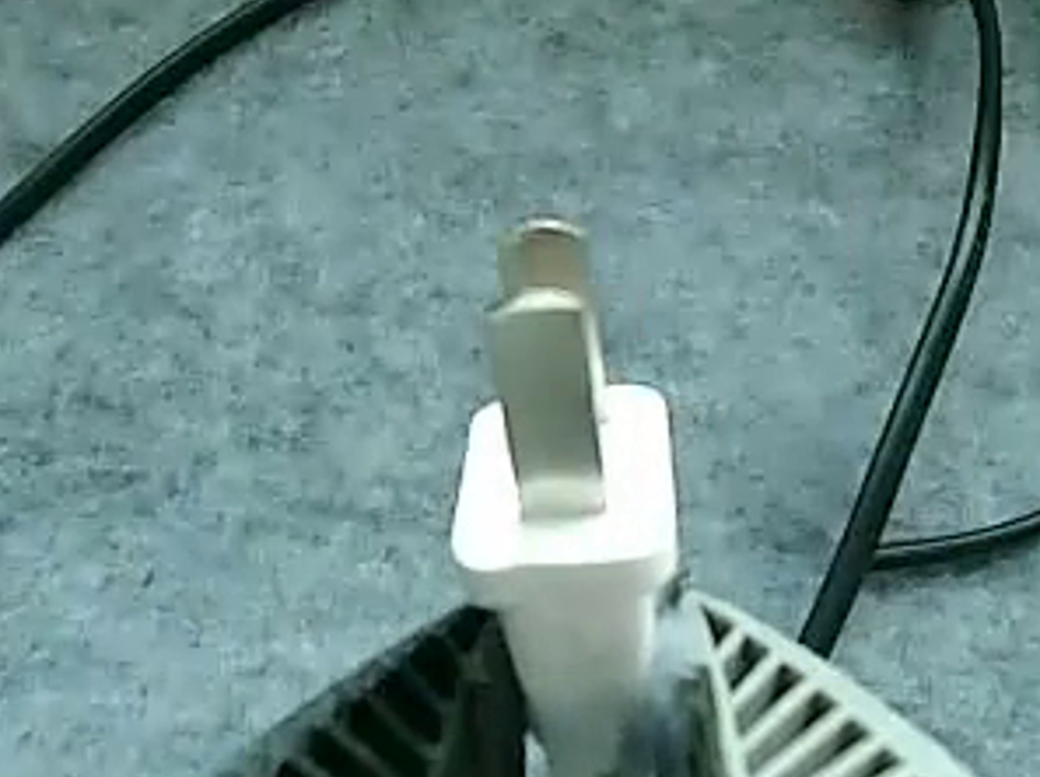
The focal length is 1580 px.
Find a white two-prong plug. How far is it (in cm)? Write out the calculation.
Position in the image: (562, 526)
Endpoints: (460, 568), (674, 568)
Size in the image = 674 - 460 = 214 px
Real size: about 1.5 cm
Depth = focal length * real size / size in the image = 1580 * 1.5 / 214 = 11.1 cm
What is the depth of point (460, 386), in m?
0.230
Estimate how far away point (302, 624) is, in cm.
21.0
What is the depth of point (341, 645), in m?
0.209
